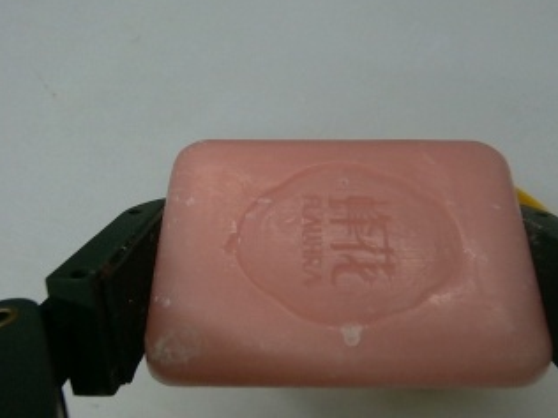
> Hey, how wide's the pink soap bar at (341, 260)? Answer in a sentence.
From the image, the width of the pink soap bar at (341, 260) is estimated at 5.0 cm.
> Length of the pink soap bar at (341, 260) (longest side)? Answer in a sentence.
In the real world, the longest dimension of the pink soap bar at (341, 260) is about 7.6 cm.
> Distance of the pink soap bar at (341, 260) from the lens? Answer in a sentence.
From the viewpoint of this photo, the pink soap bar at (341, 260) is 7.6 cm away.
